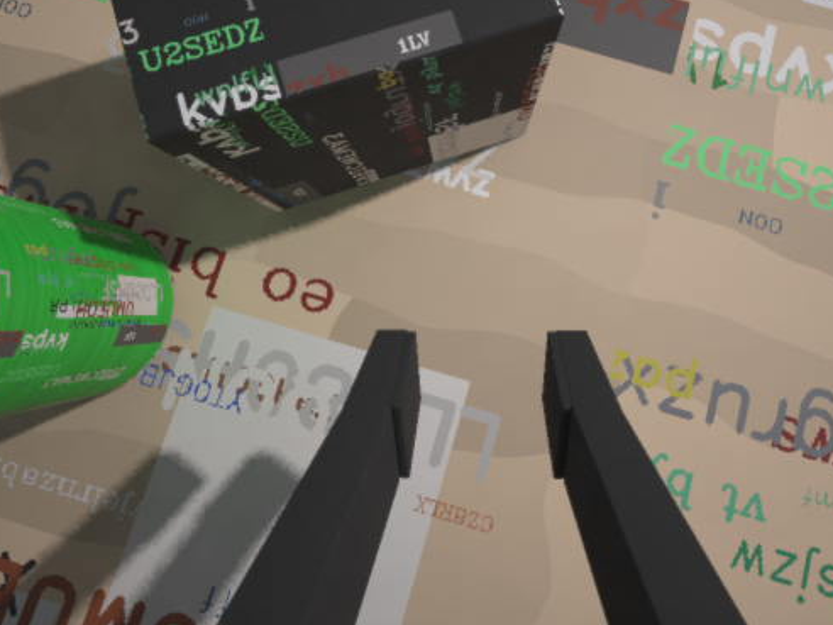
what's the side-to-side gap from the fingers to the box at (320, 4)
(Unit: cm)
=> Around 4.0 cm left.
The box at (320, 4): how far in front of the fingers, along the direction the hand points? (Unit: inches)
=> 2.1 in along the approach axis.
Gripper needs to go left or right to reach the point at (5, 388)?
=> Looks like left.
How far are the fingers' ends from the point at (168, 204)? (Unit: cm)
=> 15.9 cm.
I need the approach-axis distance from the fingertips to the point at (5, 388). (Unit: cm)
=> The point at (5, 388): 1.2 cm.
